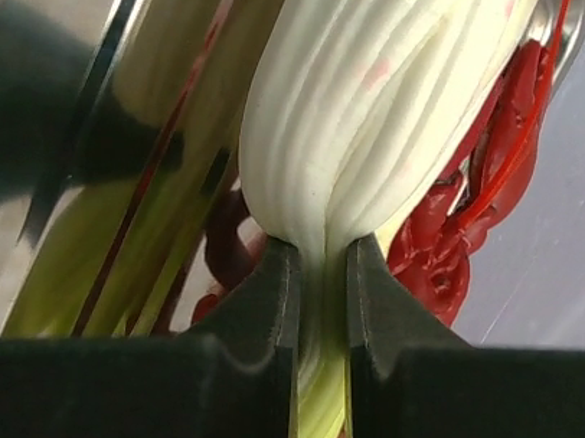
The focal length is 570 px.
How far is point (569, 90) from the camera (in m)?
0.319
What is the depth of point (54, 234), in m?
0.132
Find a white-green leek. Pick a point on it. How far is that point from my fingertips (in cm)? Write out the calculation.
Where the fingertips would meet: pixel (326, 239), depth ≈ 14.9 cm
White-green leek: pixel (396, 30), depth ≈ 10.5 cm
Forward = object depth − fingertip depth = 10.5 − 14.9 = -4.4 cm
Right of the fingertips ≈ 1.3 cm
Down from the fingertips ≈ -4.4 cm
Straight-line distance = √(forward² + right² + down²) = √((-4.4)² + 1.3² + (-4.4)²) = 6.4 cm
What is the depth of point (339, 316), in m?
0.117
